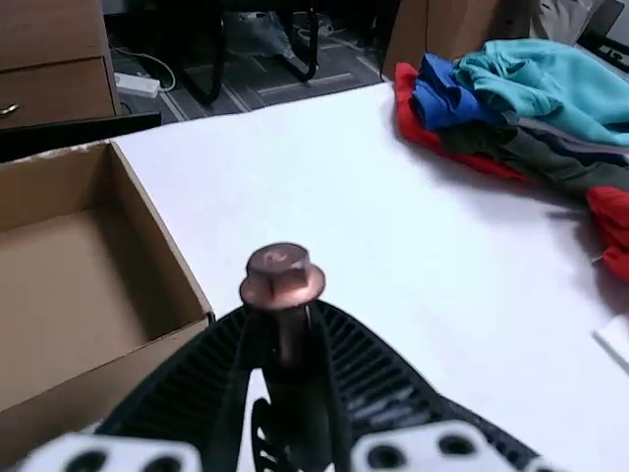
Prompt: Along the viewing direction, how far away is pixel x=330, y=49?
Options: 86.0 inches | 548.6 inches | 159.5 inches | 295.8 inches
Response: 86.0 inches

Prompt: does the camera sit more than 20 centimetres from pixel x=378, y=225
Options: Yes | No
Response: Yes

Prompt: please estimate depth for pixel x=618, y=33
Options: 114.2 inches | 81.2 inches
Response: 81.2 inches

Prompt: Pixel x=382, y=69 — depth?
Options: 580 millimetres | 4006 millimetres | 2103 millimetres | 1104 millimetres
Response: 2103 millimetres

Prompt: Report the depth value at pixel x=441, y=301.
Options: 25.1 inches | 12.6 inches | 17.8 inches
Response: 12.6 inches

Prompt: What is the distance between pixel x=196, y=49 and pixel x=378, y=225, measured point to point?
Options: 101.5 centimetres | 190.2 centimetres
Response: 190.2 centimetres

